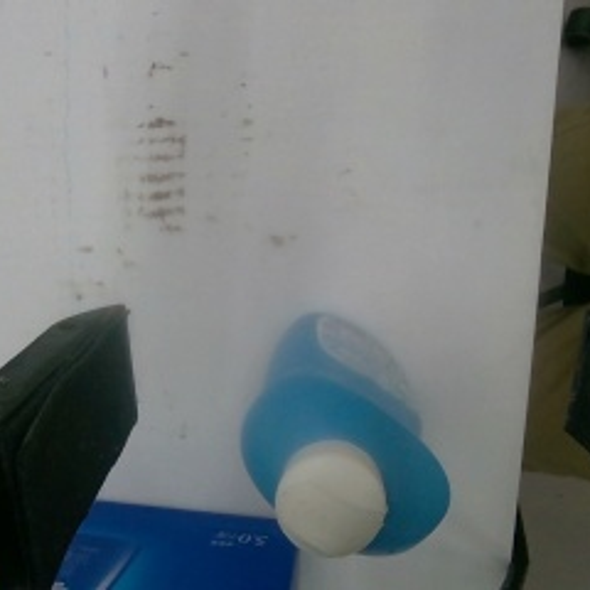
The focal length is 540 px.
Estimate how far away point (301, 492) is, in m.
0.15
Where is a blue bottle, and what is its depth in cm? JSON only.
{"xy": [345, 473], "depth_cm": 15.5}
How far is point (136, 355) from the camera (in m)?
0.35
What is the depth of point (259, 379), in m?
0.35
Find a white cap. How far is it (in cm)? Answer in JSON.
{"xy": [330, 502], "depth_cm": 15.1}
